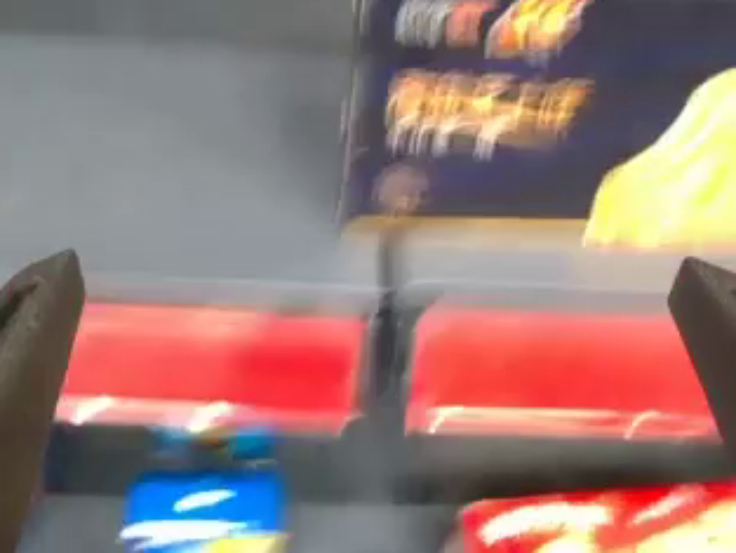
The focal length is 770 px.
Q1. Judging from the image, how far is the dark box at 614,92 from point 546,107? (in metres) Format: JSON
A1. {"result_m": 0.021}

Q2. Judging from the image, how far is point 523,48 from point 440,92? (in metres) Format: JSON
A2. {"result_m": 0.027}

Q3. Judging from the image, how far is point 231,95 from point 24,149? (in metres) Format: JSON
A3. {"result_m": 0.086}

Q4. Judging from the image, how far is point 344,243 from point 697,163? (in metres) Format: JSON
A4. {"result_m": 0.124}

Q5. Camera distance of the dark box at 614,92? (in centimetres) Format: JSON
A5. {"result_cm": 24.3}

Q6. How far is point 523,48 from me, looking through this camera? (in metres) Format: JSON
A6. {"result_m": 0.229}

